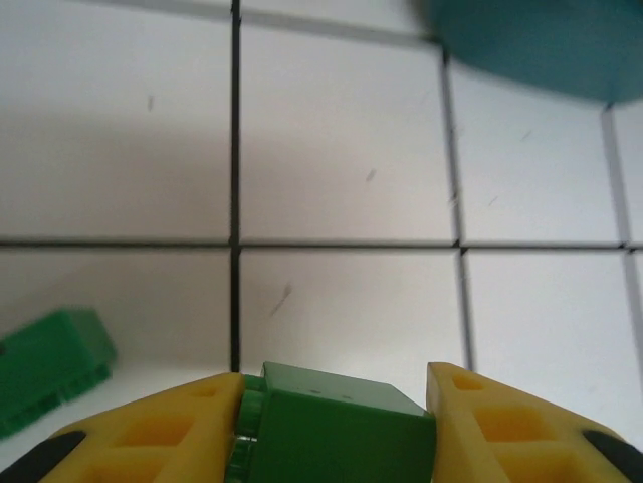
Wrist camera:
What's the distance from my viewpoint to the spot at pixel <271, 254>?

0.16 metres

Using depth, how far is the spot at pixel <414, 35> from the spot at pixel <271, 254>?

0.13 metres

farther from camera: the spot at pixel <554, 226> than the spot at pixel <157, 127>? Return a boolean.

true

